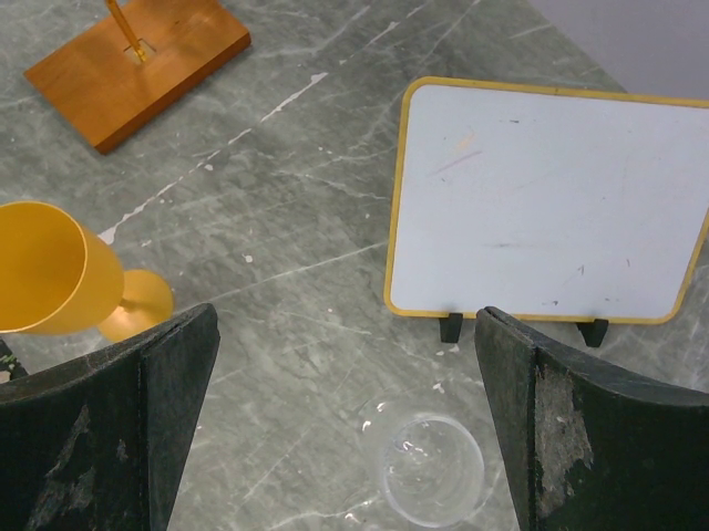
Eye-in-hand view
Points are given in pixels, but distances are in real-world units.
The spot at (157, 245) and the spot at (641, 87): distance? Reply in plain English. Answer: The actual distance between the spot at (157, 245) and the spot at (641, 87) is close to 22.8 in.
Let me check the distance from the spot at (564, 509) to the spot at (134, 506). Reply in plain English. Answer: The 3D distance between the spot at (564, 509) and the spot at (134, 506) comes to 3.6 in.
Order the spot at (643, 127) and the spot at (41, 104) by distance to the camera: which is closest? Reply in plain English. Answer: Looking at the spot at (643, 127) and the spot at (41, 104), the camera sits closer to the spot at (643, 127).
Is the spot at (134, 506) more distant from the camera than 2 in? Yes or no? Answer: Yes
